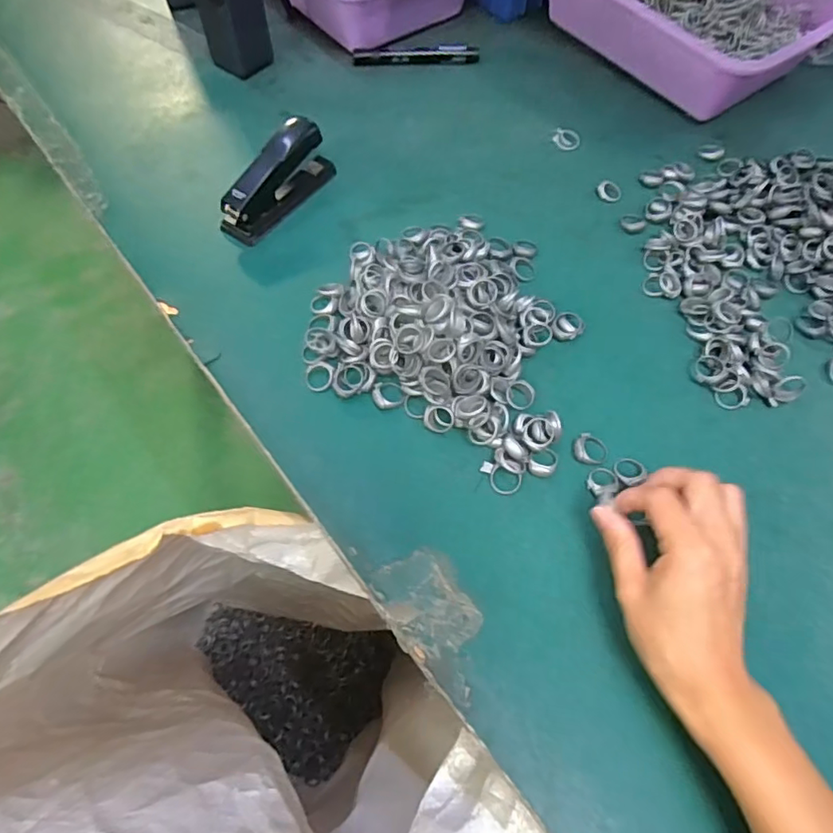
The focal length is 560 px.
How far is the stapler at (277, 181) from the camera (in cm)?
51.0
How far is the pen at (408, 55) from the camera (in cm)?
64.9
